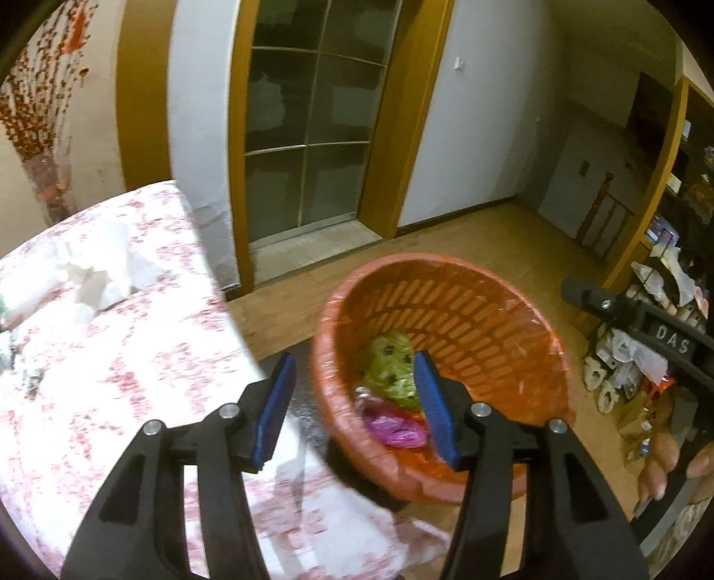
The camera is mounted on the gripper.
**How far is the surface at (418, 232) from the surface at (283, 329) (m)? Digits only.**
1.25

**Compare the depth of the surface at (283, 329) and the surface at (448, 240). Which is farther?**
surface at (448, 240)

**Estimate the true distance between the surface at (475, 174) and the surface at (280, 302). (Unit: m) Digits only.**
1.90

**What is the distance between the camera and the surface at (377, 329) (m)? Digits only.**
0.36

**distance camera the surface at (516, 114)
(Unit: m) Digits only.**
1.85

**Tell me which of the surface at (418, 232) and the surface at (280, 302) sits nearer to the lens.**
surface at (280, 302)

